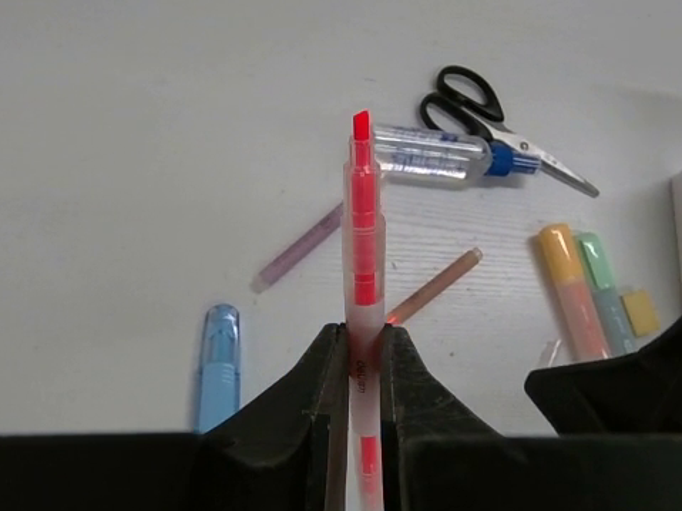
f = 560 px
Quick one: depth of the white blue-capped tube at <430, 155>? A rough figure will do. Spell it out. Answer: Three hundred ninety-five millimetres.
Estimate how far point <167, 57> lies from the white blue-capped tube at <430, 155> in the physical scene. A rough figure will do. Spell it out. Answer: Two hundred millimetres.
From the viewpoint of this shot, is point <497, 172> under 230 millimetres away? Answer: No.
If I'm looking through this camera, how far away is point <610, 389>? A rough figure will do. Spell it out. Answer: Two hundred twenty-four millimetres.
